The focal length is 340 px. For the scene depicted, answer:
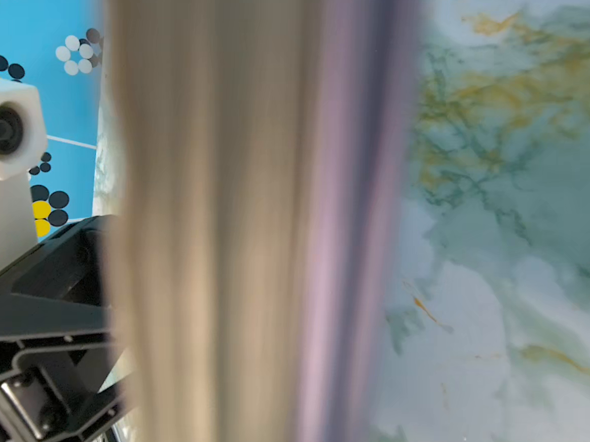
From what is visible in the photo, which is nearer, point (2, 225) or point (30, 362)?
point (30, 362)

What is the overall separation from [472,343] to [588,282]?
3.7 centimetres

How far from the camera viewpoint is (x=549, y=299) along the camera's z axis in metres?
0.12

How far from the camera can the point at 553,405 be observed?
117 millimetres

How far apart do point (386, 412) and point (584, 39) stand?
13.7cm

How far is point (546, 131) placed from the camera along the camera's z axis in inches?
4.55

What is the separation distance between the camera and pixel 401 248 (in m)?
0.14

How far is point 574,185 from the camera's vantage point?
0.368 feet

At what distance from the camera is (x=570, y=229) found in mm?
113

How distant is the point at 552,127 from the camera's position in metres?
0.12

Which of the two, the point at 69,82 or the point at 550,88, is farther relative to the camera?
the point at 69,82

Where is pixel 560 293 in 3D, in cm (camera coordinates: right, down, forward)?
(7.7, 2.0, 11.5)

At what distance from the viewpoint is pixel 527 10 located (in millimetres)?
117

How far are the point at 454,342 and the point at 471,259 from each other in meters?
0.03

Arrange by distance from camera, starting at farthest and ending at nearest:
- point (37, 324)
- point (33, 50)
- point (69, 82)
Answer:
point (69, 82), point (33, 50), point (37, 324)

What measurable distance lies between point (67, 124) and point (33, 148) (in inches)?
15.35

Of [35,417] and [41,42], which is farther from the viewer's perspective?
[41,42]

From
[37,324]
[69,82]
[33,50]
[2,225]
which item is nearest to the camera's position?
[37,324]

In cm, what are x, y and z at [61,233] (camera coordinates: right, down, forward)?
(-13.2, 0.7, 17.3)

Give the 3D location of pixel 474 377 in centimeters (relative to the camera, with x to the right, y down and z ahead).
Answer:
(6.1, 5.1, 13.0)

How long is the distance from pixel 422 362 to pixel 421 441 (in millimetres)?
30

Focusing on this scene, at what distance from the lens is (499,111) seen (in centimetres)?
12.3

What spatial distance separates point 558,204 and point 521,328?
3.7 cm
